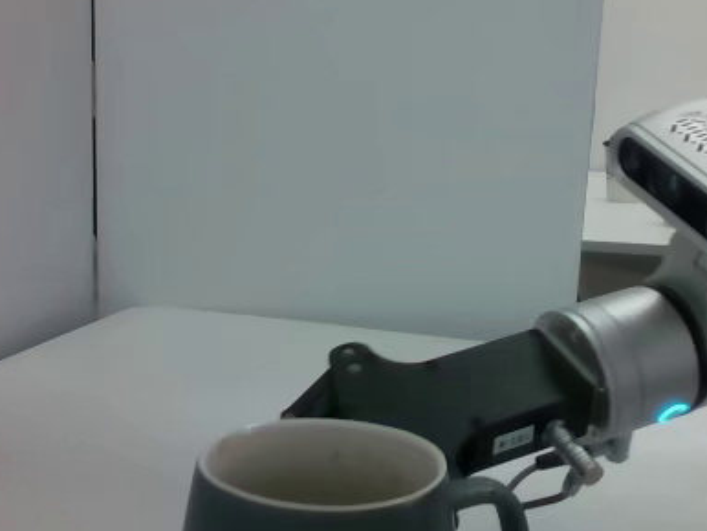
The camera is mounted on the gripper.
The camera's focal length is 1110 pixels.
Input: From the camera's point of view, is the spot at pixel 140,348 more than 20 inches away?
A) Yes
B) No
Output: A) Yes
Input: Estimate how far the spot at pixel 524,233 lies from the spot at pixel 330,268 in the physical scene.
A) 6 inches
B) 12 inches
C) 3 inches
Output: A) 6 inches
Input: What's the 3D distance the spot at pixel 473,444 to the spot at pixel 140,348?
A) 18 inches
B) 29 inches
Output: A) 18 inches
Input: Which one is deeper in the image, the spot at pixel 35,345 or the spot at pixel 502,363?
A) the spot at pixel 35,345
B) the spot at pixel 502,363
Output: A) the spot at pixel 35,345
